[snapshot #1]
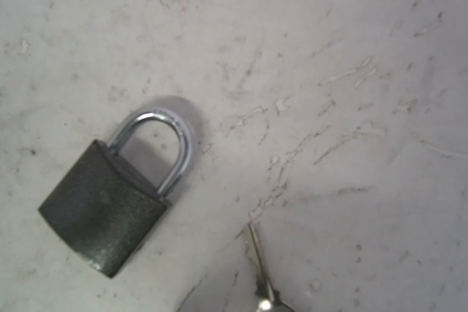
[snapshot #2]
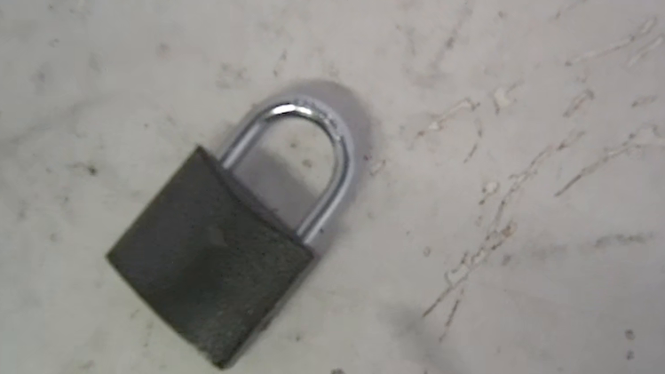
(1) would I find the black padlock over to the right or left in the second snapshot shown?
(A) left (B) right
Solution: (A)
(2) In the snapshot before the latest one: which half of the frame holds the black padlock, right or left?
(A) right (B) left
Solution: (B)
